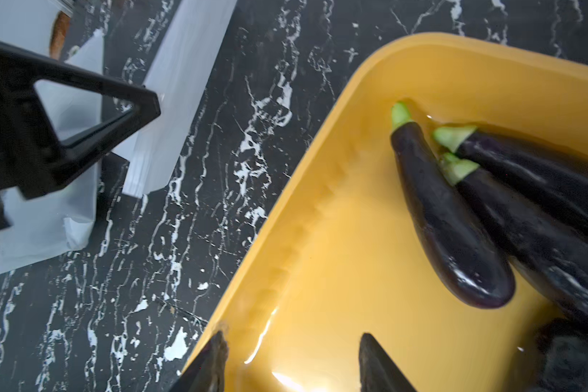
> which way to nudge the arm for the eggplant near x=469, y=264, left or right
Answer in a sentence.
Horizontally, the eggplant near x=469, y=264 is offset from the gripper to the right.
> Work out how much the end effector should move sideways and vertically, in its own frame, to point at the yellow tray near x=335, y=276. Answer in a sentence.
To line the gripper up with the yellow tray near x=335, y=276 in its own frame, it should move 1.5 inches to the right and 2.8 inches down.
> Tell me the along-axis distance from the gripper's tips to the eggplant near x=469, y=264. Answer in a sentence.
The approach-axis offset between the TCP and the eggplant near x=469, y=264 is 2.5 inches.
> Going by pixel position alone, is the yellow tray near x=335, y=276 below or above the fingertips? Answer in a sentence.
The yellow tray near x=335, y=276 appears above the fingertips in the picture.
